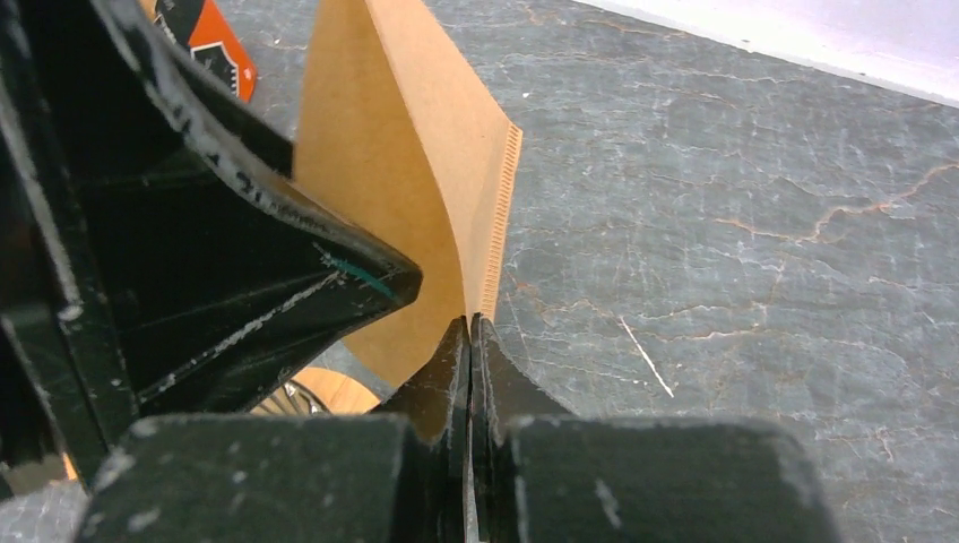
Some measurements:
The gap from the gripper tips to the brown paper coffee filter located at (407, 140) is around 5.9 centimeters.
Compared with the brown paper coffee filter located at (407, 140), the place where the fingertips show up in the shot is lower.
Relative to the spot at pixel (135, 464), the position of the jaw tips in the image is higher.
